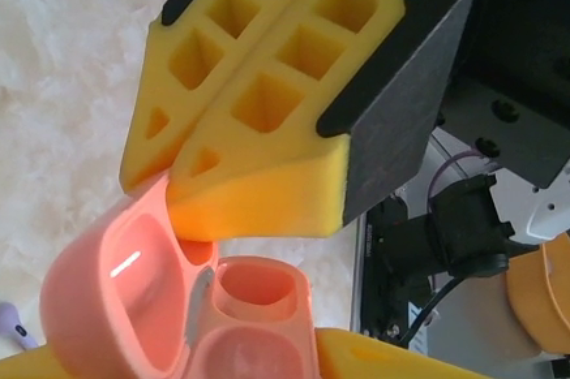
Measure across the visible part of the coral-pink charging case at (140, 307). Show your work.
Real size ≈ 2.2 cm
Edge pixels: (85, 230), (184, 368)
Size in the image = sqrt((184 - 85)^2 + (368 - 230)^2) = 170 px
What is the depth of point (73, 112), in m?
0.352
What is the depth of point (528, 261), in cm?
75.0
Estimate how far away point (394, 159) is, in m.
0.108
